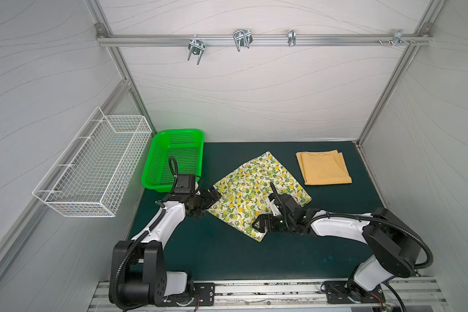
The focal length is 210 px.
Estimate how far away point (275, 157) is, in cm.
116.5
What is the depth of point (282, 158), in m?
1.17
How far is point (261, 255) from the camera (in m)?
0.87
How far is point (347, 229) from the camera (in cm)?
54.1
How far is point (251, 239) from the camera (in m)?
0.88
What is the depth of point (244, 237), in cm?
89.0
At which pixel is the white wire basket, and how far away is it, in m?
(89, 178), 0.690 m
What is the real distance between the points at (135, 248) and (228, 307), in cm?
45.1
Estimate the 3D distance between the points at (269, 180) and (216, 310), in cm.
57.2
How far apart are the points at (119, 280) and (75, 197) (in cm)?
37.4
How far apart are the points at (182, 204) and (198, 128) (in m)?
0.69
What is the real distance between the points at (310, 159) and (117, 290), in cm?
97.0
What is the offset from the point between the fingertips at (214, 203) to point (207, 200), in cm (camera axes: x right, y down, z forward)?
-1.0, -3.0, -10.0
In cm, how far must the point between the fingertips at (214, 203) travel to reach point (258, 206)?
20.1
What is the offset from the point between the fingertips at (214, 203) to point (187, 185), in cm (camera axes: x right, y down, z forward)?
-5.5, -9.7, -19.3
